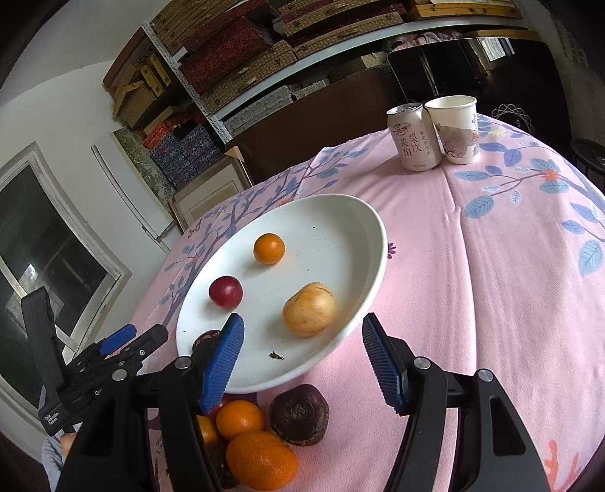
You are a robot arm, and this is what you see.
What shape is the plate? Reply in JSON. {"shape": "round"}
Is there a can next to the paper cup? Yes, there is.
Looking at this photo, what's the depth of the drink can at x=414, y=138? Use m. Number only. 0.247
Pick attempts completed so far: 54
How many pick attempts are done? 54 pick attempts
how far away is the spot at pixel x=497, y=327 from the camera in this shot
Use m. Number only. 0.109
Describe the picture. A gripper reaches toward a white plate holding a few fruits on a pink floral tablecloth, with more fruit in front, a can and a paper cup behind, and shelves of boxes in the background.
